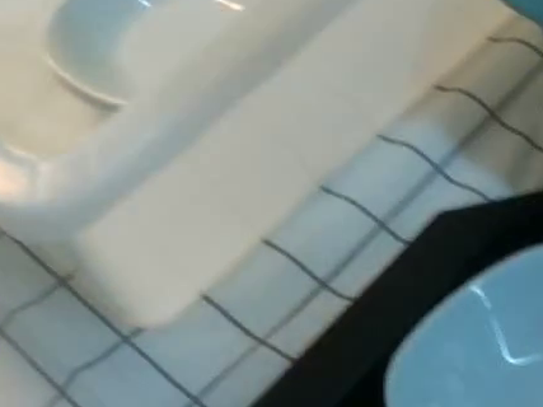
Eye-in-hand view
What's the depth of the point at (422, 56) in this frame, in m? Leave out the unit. 0.540
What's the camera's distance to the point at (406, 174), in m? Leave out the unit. 0.539
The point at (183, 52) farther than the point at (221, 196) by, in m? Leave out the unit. 0.095
